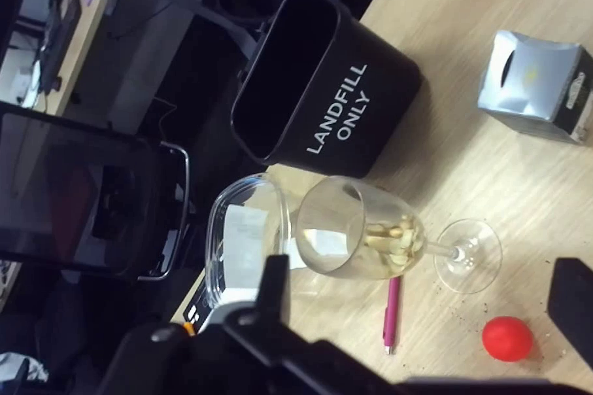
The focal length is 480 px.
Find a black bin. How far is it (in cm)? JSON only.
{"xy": [332, 82], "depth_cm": 50.5}
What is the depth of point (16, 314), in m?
3.01
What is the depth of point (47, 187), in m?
1.62
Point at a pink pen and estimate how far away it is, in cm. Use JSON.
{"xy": [390, 316], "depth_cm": 57.2}
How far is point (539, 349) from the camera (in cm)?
45.4
